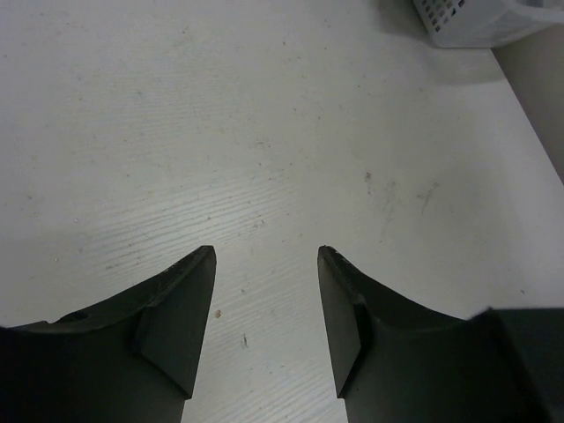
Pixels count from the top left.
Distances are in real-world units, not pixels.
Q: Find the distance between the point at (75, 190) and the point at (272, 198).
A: I'd say 144 mm.
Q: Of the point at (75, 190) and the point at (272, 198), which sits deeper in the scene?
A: The point at (272, 198), by depth.
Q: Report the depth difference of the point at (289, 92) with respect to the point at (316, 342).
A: by 63 mm
